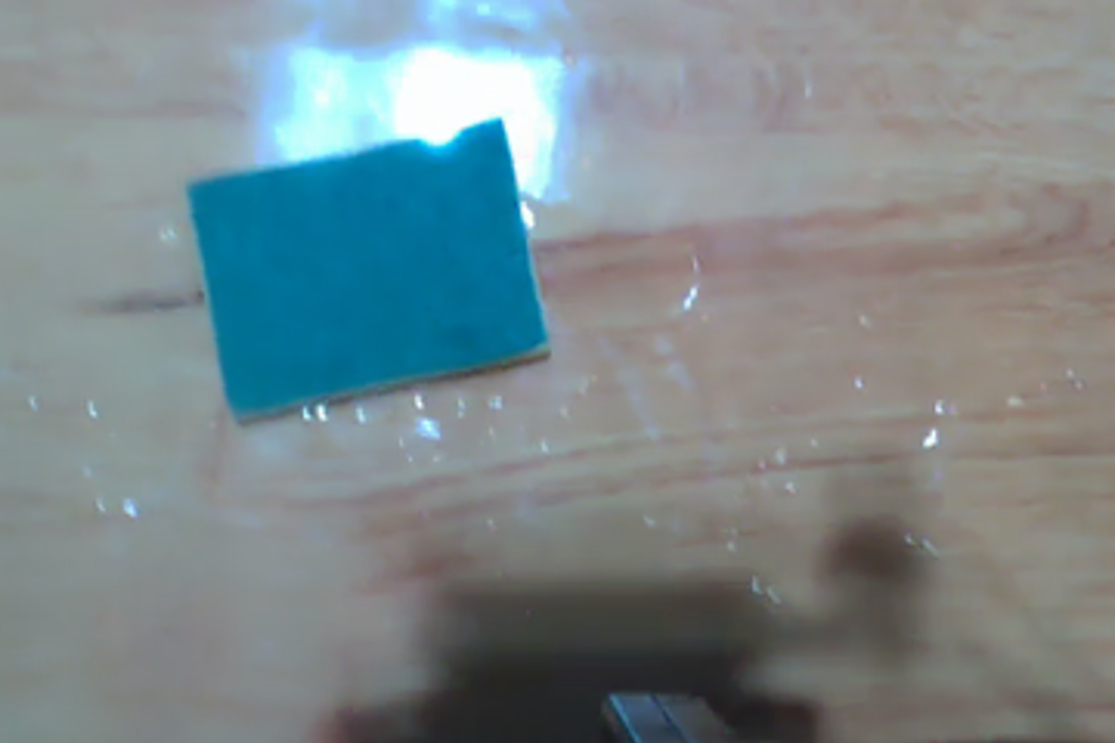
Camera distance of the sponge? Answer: About 401 millimeters.
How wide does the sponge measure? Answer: About 93 millimeters.
